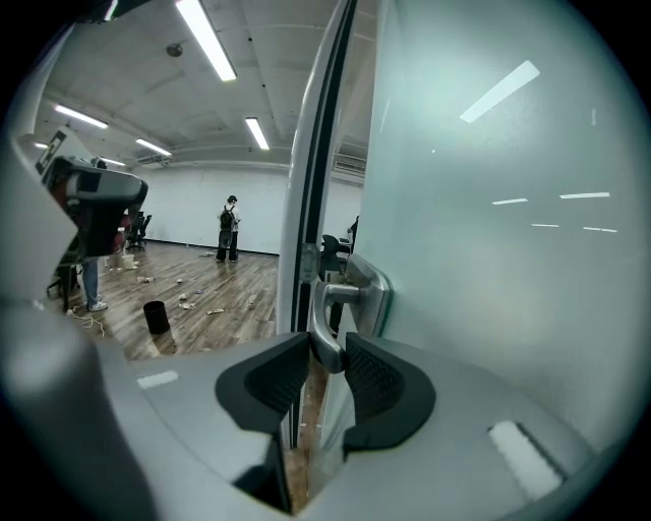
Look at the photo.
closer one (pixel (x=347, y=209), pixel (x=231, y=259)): pixel (x=231, y=259)
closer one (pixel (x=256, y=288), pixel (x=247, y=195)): pixel (x=256, y=288)
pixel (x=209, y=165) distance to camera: 11.0 ft
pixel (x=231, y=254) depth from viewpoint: 10.5 ft
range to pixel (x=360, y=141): 10.4 ft
